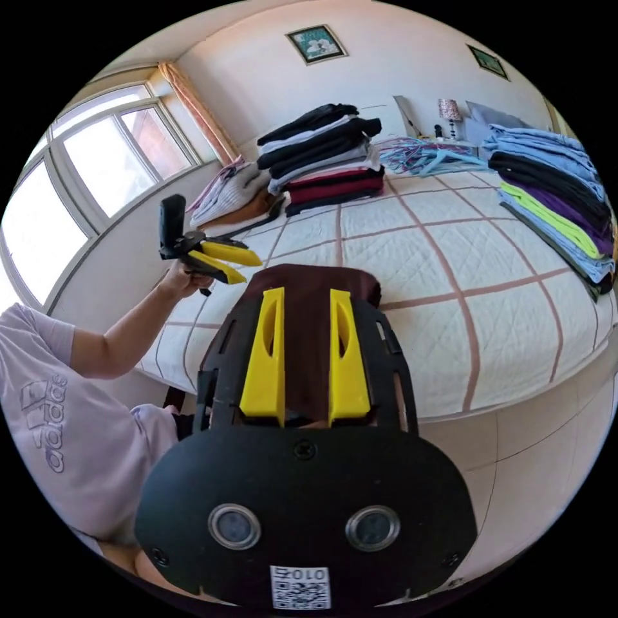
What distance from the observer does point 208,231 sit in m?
0.751

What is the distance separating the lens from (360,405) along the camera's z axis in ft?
0.203

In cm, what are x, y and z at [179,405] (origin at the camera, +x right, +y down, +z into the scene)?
(-107.0, 73.4, 116.7)

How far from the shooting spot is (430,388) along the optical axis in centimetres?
21.1

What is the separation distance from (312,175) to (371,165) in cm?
19.5

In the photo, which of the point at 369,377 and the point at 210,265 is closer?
the point at 369,377

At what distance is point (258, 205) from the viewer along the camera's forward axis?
2.077 ft

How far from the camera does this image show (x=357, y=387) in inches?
2.67

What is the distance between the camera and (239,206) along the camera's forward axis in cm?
63.1

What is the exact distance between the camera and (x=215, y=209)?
2.093 ft

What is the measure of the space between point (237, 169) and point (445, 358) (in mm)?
891

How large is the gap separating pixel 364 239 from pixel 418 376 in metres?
0.315

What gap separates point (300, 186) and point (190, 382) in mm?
718

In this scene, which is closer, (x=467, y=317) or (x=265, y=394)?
(x=265, y=394)

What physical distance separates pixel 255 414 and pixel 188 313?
576mm

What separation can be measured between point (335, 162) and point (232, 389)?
617 millimetres

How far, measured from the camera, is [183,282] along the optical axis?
284 millimetres

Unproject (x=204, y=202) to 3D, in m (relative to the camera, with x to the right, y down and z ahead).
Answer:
(-0.462, -0.507, 0.626)

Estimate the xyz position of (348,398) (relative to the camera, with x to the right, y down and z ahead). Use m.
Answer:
(0.015, 0.031, 0.064)

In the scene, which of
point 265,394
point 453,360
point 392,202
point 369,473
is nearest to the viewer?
point 369,473

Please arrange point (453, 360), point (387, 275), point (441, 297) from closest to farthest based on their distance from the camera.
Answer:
point (453, 360), point (441, 297), point (387, 275)

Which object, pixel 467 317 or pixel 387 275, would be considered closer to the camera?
pixel 467 317

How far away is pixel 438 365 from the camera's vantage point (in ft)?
0.673
